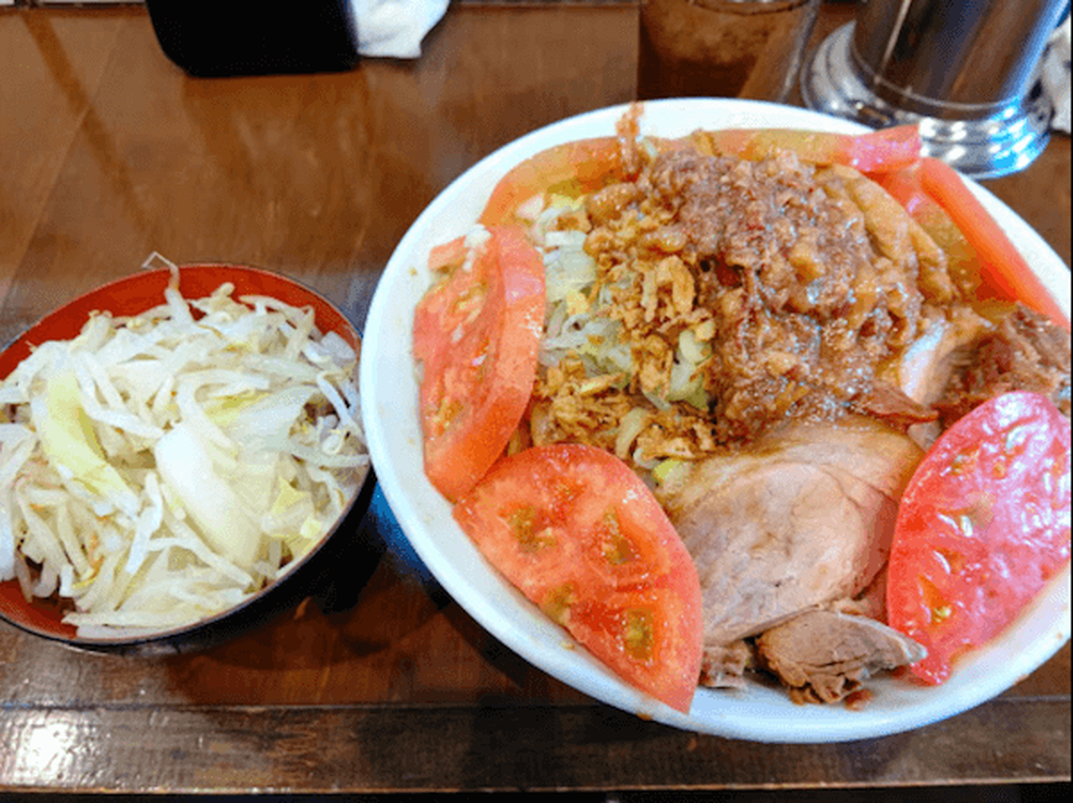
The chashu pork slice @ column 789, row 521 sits 23.7 cm from the camera.
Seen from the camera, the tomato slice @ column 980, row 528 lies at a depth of 22.5 cm.
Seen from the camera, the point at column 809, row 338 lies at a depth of 24.8 cm.
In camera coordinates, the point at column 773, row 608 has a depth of 22.9 cm.
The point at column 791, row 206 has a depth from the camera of 25.2 cm.
